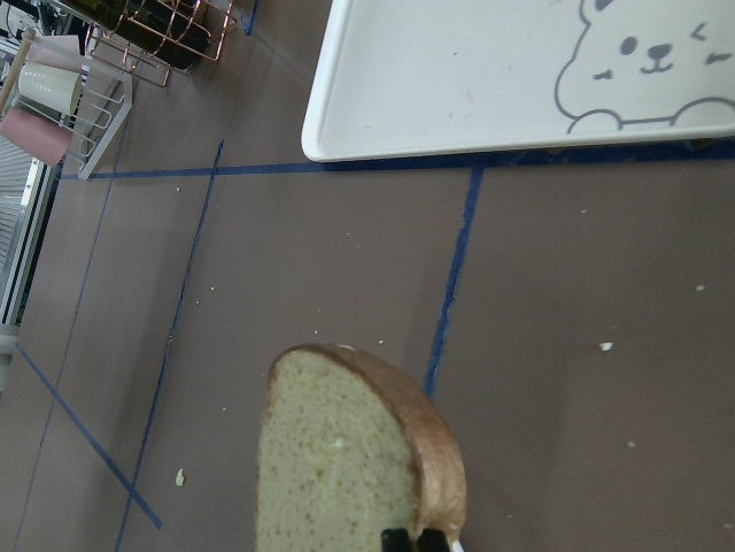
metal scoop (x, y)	Not in frame.
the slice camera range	17.6 cm.
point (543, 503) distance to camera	28.1 cm.
